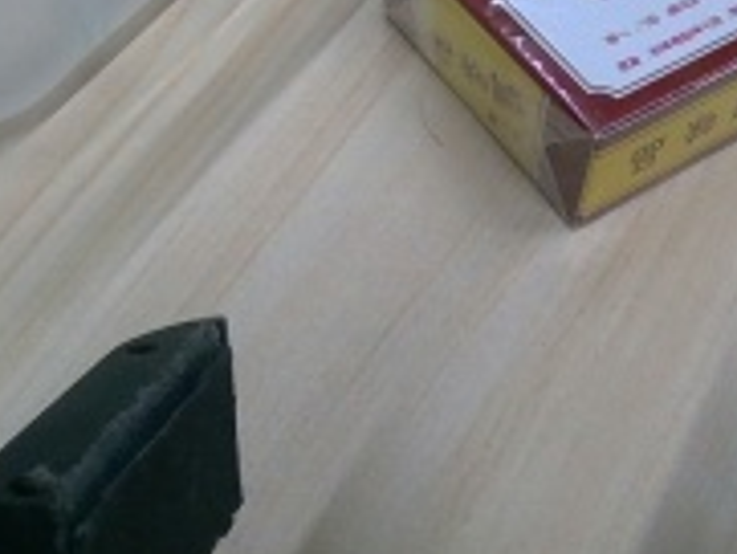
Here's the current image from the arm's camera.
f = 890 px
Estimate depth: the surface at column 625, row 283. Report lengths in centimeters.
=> It's 13.9 cm away.
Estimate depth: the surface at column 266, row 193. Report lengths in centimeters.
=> It's 15.2 cm away.
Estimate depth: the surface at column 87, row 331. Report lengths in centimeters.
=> It's 14.0 cm away.
